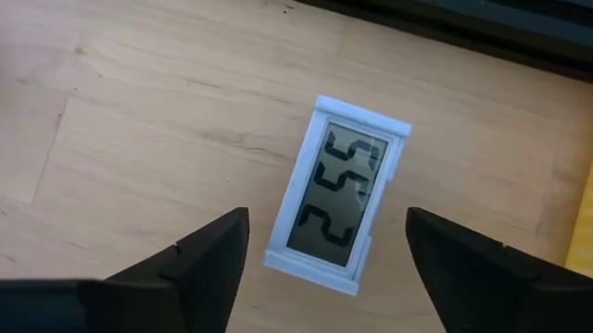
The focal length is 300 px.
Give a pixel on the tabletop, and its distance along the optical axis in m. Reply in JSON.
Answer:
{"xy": [139, 139], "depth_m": 0.117}

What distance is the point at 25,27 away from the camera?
121 mm

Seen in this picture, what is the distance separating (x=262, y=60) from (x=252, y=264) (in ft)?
0.26

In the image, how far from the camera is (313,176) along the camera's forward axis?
100 mm

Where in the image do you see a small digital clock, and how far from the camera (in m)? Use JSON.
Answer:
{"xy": [340, 192], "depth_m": 0.099}

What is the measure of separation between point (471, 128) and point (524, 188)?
0.03 m

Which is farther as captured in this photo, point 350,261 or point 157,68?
point 157,68

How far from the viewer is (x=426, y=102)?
11.3 cm

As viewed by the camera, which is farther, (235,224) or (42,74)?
(42,74)

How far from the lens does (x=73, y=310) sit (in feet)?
0.12

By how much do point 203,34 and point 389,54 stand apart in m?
0.07

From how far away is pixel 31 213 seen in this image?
0.12 m

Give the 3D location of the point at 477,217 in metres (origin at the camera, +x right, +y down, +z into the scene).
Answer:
(0.067, 0.019, 0.110)

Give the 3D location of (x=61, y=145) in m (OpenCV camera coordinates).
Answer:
(-0.095, -0.009, 0.119)

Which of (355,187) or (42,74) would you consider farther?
(42,74)

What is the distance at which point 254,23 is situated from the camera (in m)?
0.12

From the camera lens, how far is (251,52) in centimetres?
11.7

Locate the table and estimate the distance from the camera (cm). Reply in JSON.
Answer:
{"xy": [119, 139], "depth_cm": 11.8}

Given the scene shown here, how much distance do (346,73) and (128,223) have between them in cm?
10.3

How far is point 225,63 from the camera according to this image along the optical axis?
0.12 m
